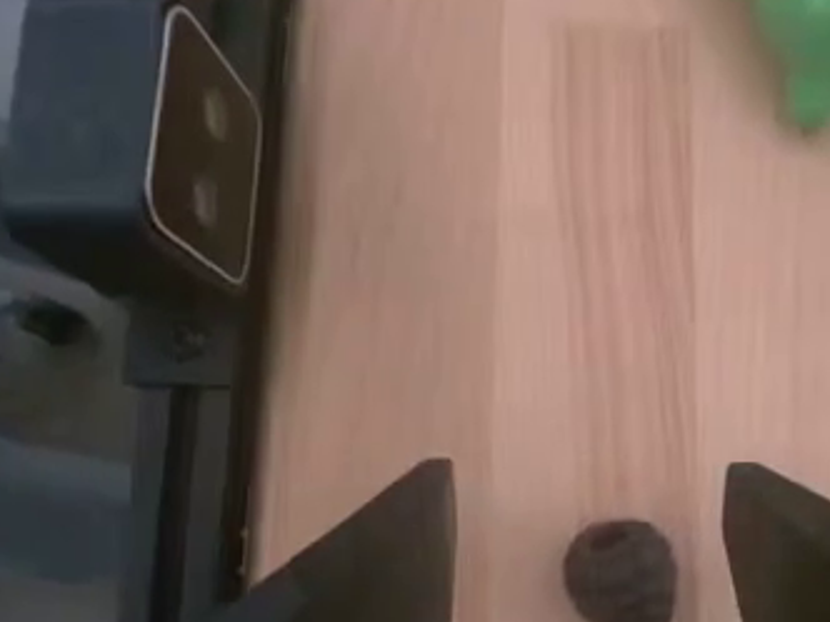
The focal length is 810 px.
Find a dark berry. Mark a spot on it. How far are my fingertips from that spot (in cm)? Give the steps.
Where the fingertips would meet: pixel (606, 503), depth ≈ 10.9 cm
Dark berry: pixel (623, 583), depth ≈ 15.7 cm
Ahead = object depth - fingertip depth = 15.7 - 10.9 = 4.8 cm
Right of the fingertips ≈ 0.8 cm
Down from the fingertips ≈ 2.4 cm
Total distance = √(ahead² + right² + down²) = √(4.8² + 0.8² + 2.4²) = 5.4 cm
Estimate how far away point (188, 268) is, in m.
0.148
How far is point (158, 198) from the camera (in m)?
0.135
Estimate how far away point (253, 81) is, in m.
0.187
